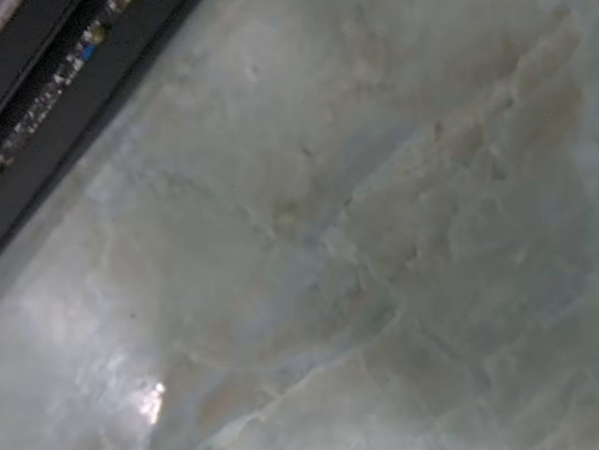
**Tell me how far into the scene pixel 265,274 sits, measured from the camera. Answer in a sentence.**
Pixel 265,274 appears at a camera distance of 0.088 m.

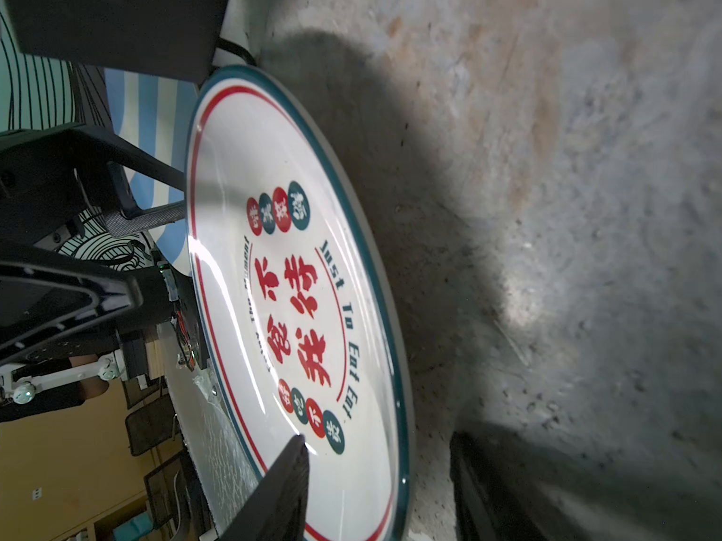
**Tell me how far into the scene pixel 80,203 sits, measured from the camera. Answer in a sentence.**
Pixel 80,203 appears at a camera distance of 0.216 m.

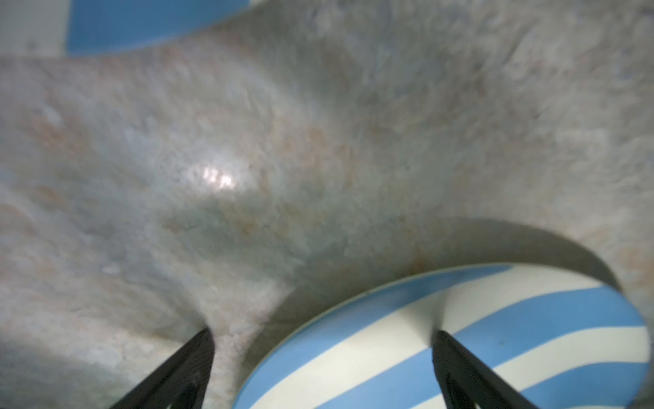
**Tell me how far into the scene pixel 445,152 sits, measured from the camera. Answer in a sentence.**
Pixel 445,152 appears at a camera distance of 0.069 m.

